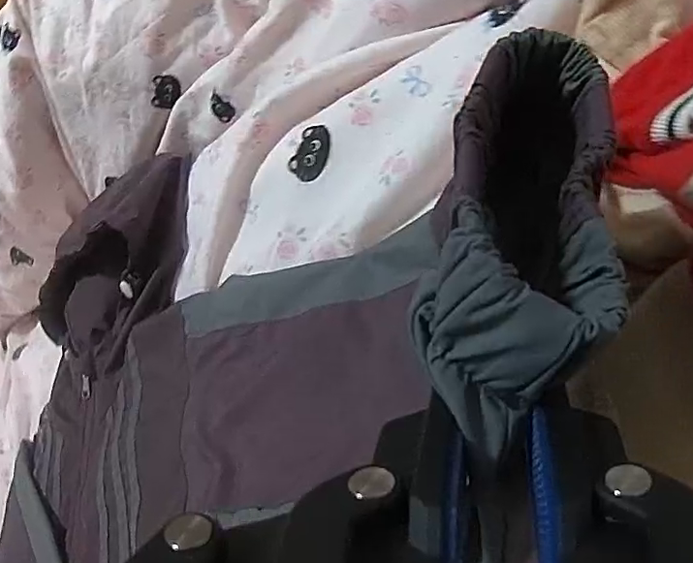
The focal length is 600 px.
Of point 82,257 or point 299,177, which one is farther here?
point 82,257

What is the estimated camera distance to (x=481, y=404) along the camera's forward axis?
0.09 m

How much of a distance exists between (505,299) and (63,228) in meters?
0.67

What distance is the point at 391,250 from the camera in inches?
10.16

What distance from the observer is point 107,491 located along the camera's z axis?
32.7 cm

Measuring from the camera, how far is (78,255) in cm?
42.3

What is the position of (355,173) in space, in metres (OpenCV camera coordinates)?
(0.004, -0.054, 0.303)

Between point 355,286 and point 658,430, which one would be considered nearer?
point 658,430

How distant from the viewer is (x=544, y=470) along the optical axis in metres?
0.08

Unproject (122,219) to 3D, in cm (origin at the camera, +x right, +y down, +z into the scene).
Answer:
(-15.4, -3.8, 38.6)

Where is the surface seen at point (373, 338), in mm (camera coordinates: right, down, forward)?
(10, 23, 239)

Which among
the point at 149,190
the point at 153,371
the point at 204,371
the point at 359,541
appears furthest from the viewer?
the point at 149,190

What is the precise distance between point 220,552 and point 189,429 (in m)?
0.24

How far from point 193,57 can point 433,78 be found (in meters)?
0.26

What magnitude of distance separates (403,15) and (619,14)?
12.0 centimetres

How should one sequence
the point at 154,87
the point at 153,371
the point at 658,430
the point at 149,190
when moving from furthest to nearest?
1. the point at 154,87
2. the point at 149,190
3. the point at 153,371
4. the point at 658,430

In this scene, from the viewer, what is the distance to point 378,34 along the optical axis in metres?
0.31

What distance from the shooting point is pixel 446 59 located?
0.28m

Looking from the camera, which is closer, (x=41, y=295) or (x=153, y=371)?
(x=153, y=371)

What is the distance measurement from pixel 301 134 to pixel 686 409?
26.2 cm

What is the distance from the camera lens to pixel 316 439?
230 millimetres

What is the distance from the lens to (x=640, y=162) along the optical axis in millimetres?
180

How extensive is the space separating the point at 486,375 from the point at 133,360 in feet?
1.09
